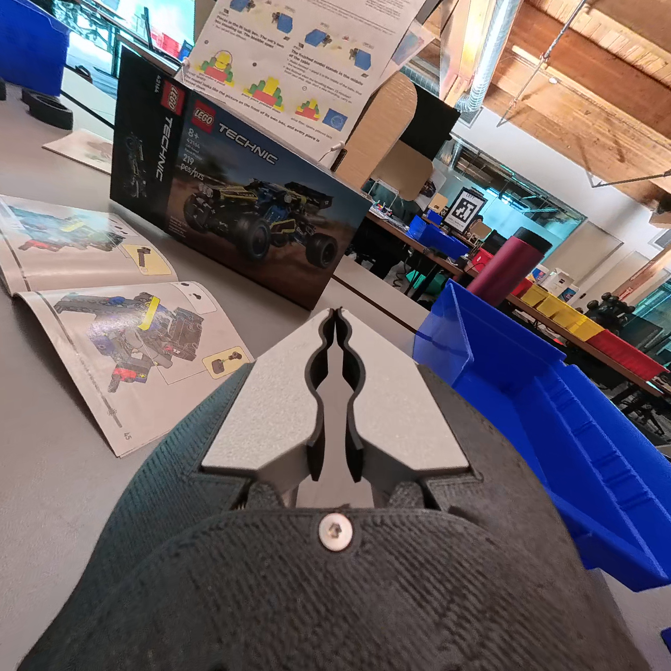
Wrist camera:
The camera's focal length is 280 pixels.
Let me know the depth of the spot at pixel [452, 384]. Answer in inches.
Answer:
about 8.0 in
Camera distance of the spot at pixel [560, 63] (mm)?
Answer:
about 3757 mm
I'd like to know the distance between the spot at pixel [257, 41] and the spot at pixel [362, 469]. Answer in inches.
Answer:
about 23.8 in
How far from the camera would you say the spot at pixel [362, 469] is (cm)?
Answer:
about 7.7 cm
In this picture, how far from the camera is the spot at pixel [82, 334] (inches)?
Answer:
about 6.4 in
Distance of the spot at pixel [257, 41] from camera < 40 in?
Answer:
yep
